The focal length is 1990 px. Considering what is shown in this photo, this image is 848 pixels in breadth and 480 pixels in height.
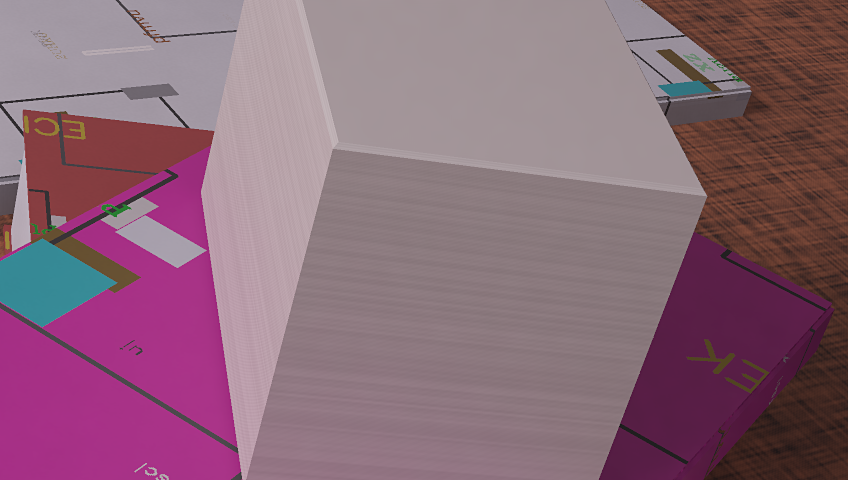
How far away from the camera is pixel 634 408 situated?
1.225 ft

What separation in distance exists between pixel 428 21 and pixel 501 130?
0.034 metres

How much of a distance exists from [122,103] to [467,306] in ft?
0.655

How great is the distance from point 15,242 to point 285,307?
0.469ft

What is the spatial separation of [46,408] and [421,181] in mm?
80

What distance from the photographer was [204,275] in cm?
37.5

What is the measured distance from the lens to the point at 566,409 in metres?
0.327

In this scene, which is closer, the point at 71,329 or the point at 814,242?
the point at 71,329

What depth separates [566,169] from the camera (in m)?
0.302

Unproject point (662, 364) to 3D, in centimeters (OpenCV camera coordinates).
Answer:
(4.7, 2.4, 38.8)

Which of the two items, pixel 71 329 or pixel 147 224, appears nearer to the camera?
pixel 71 329

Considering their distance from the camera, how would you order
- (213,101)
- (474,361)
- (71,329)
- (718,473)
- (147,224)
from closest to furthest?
(474,361)
(71,329)
(147,224)
(718,473)
(213,101)

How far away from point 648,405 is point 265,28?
101mm

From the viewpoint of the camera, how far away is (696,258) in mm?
426

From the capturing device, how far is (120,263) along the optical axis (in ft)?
1.218

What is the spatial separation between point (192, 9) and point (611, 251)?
0.256 metres

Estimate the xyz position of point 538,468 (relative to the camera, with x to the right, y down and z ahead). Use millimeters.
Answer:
(19, 38, 334)

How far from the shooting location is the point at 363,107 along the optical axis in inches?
11.89

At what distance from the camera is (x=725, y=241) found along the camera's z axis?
526 mm

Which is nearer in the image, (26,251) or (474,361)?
(474,361)

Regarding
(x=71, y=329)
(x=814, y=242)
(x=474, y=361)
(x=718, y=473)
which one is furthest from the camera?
(x=814, y=242)

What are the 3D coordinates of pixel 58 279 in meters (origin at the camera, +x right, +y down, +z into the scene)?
(-0.067, 0.007, 0.362)

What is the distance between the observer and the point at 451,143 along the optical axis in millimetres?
299
